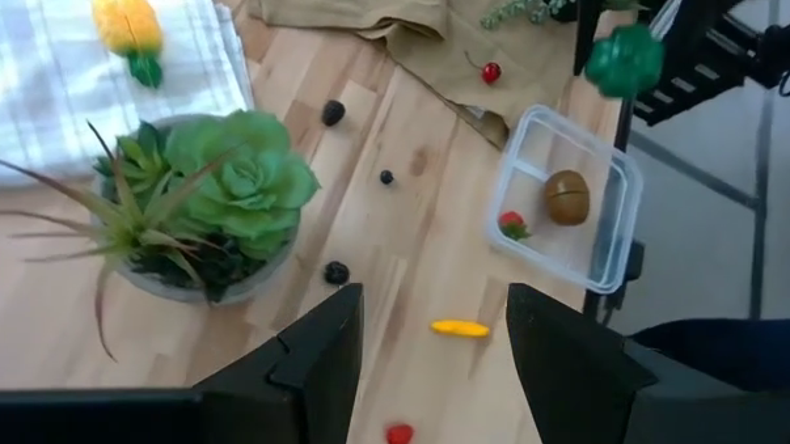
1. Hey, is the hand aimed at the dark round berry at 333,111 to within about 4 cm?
no
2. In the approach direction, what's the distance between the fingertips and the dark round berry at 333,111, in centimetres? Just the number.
36.3
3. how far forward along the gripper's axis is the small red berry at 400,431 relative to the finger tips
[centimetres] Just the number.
22.2
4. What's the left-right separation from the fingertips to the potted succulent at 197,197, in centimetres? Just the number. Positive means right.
-13.4
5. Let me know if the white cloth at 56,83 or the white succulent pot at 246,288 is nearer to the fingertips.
white succulent pot
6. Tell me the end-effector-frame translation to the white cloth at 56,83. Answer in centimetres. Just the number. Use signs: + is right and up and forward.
(-31.1, 5.2, 28.6)
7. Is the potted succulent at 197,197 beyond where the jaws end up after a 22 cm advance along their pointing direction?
no
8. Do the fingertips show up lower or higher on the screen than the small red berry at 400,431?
higher
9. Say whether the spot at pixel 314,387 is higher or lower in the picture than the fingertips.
lower
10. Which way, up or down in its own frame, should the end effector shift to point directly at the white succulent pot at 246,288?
down
